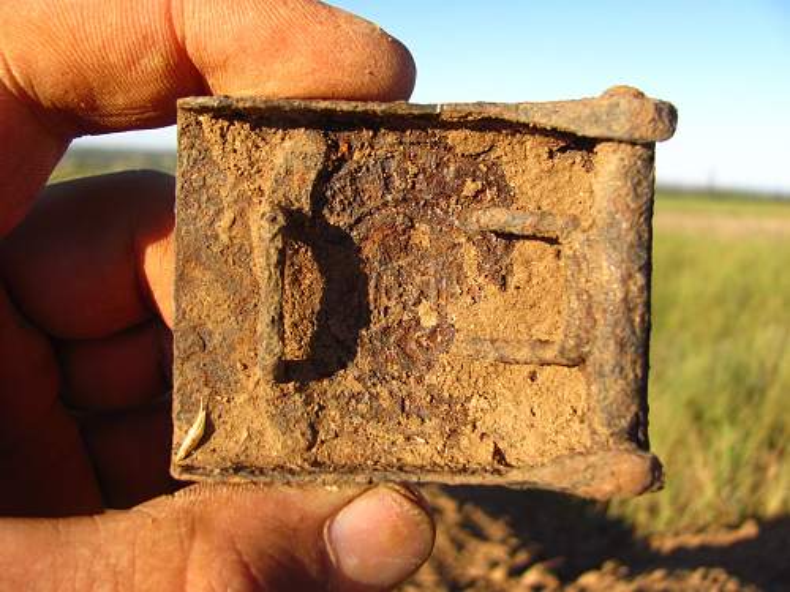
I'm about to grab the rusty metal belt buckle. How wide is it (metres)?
0.060
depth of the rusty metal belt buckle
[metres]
0.148
